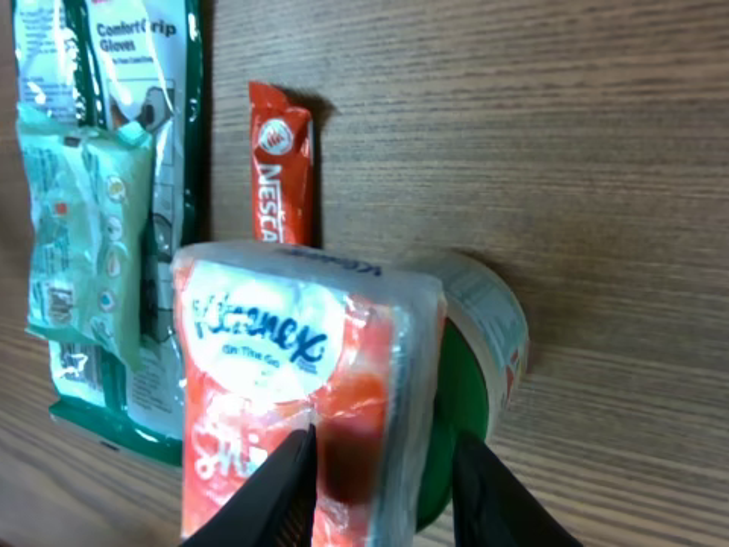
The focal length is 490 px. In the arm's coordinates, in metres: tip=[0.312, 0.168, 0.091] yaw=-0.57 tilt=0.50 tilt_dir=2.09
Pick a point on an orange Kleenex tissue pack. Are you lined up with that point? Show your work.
Orange Kleenex tissue pack: at (309, 327)
Going straight down, the gripper lands at: (382, 453)
Error right in the image ≈ -0.013 m
Error up in the image ≈ 0.025 m
Image right, in the arm's axes = (cos(yaw), sin(yaw)) = (cos(-0.57), sin(-0.57)) = (0.842, -0.540)
Image up, in the arm's axes = (-sin(yaw), cos(yaw)) = (0.540, 0.842)
Move = error right × image right + error up × image up = -0.013 × (0.842, -0.540) + 0.025 × (0.540, 0.842) = (0.003, 0.028) m
Goal = tip + move = (0.312, 0.168) + (0.003, 0.028) = (0.315, 0.196) m
Distance to move = √(0.003² + 0.028²) = 0.028 m
Lined up (within 0.02 m)? 0.028 ≥ 0.02, so no
